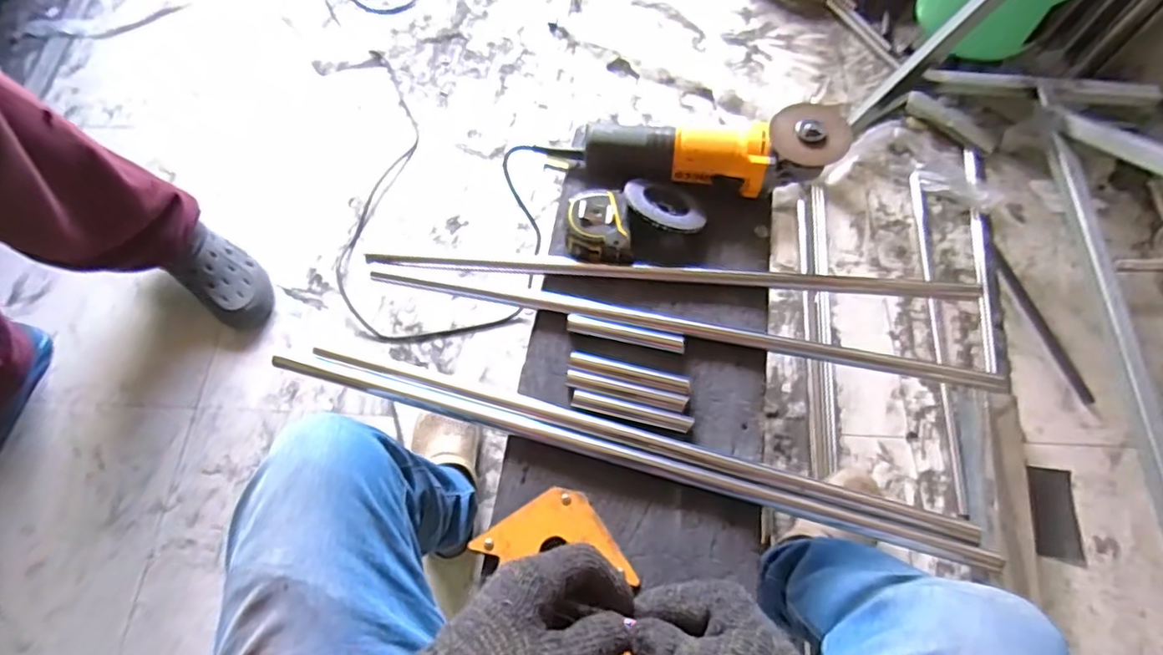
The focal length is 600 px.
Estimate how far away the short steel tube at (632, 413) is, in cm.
60.1
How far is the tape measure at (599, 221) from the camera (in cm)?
66.6
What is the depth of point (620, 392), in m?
0.596
